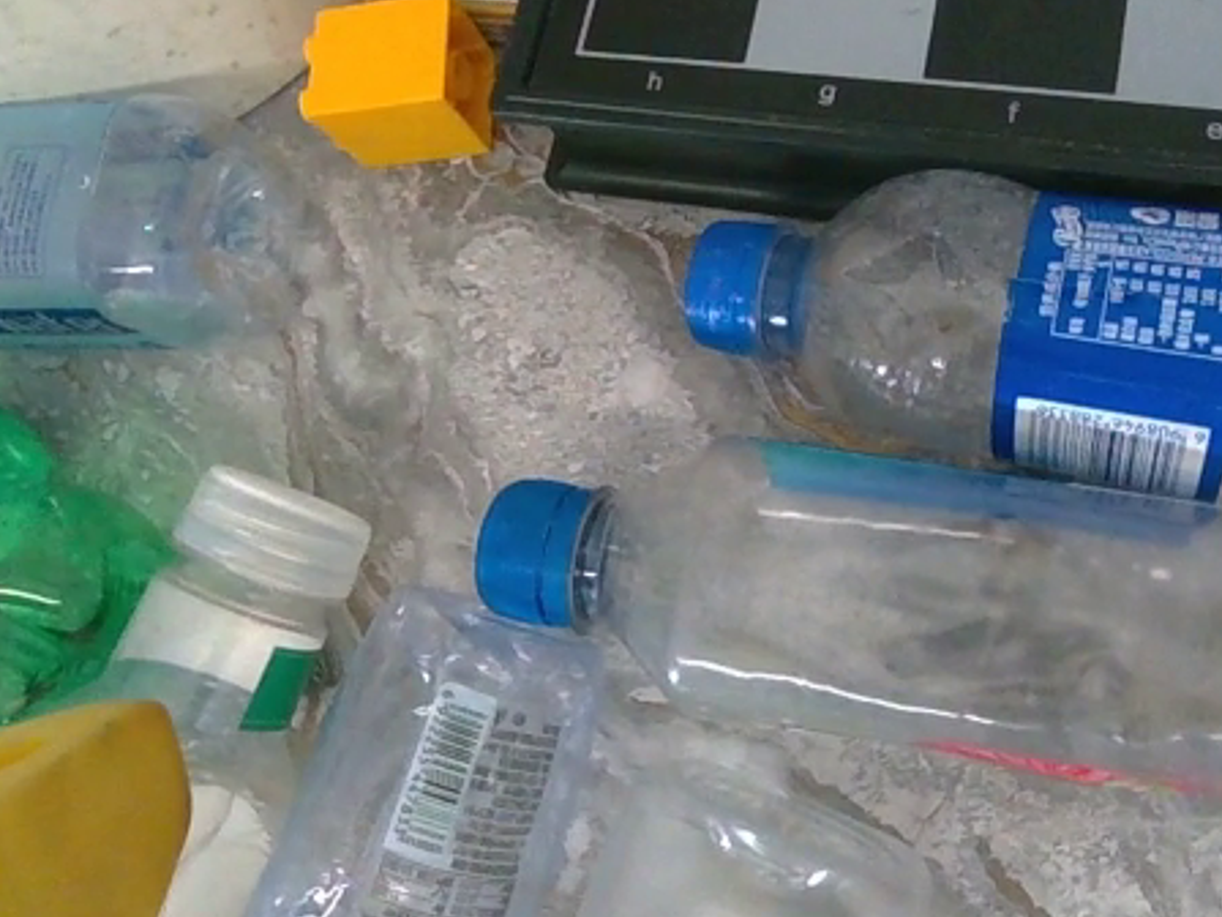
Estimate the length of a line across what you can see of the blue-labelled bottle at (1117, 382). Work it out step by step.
Physical size ≈ 5.2 cm
Edges: (1109, 484), (1132, 204)
Size in pixels = √((1132 - 1109)² + (484 - 204)²) = 281 px
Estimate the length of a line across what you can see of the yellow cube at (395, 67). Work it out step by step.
Physical size ≈ 4.3 cm
Edges: (388, 0), (406, 163)
Size in pixels = √((406 - 388)² + (163 - 0)²) = 164 px
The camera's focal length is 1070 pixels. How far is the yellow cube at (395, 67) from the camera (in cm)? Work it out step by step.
Distance from the camera = focal length · physical size / size in pixels = 1070 · 4.3 / 164 = 28.1 cm
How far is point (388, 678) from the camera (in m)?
0.207
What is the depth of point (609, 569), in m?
0.216
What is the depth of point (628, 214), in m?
0.280
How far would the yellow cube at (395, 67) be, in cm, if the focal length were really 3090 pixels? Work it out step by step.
Distance from the camera = focal length · physical size / size in pixels = 3090 · 4.3 / 164 = 81.0 cm
